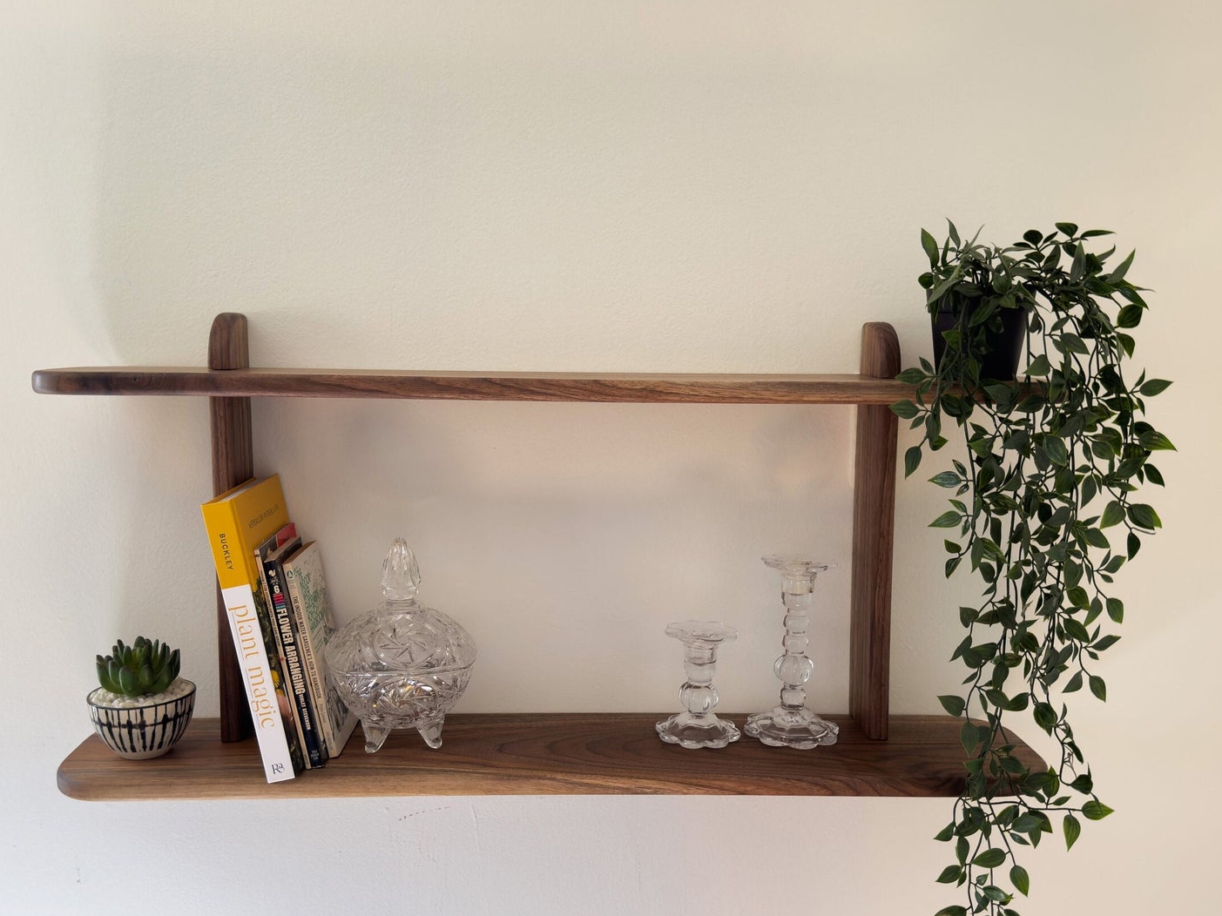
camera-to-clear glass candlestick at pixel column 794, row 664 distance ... 104.5 cm
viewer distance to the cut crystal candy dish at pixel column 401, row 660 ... 100.8 cm
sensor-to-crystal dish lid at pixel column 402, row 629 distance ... 101.6 cm
